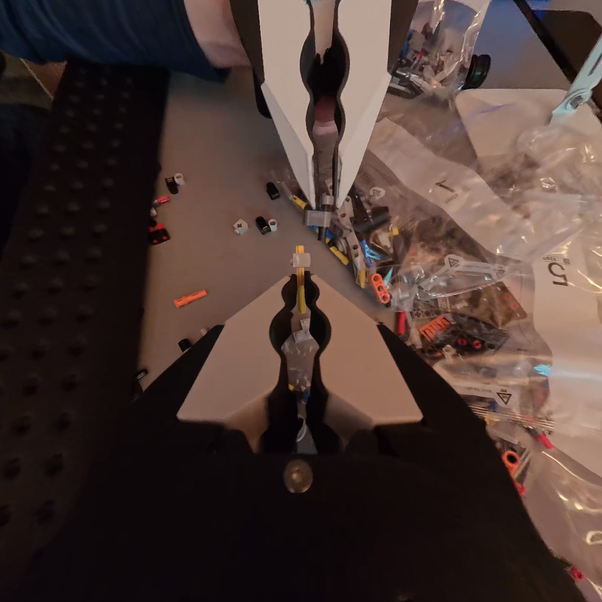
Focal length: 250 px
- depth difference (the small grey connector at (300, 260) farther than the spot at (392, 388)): 7.5 centimeters
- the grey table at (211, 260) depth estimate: 21.5 centimeters
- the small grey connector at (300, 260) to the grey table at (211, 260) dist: 10.3 centimeters
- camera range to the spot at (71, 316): 16.9 centimeters
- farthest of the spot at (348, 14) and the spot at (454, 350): the spot at (454, 350)
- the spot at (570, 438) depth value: 17.5 centimeters
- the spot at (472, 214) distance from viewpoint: 19.8 centimeters
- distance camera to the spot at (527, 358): 16.6 centimeters
